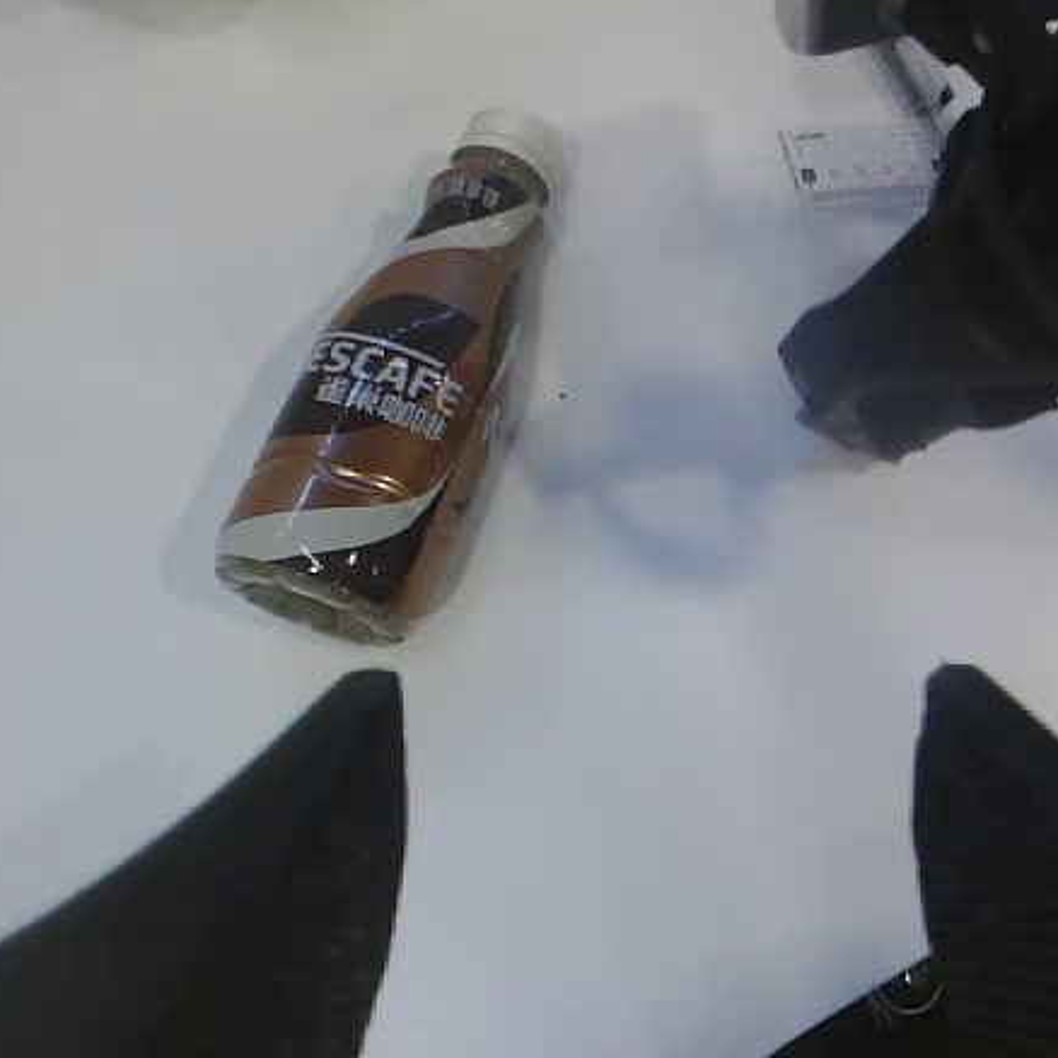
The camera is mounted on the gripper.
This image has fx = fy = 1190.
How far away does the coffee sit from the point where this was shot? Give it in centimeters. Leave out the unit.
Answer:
31.0
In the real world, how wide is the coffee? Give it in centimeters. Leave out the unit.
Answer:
5.3
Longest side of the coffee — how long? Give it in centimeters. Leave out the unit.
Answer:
16.3
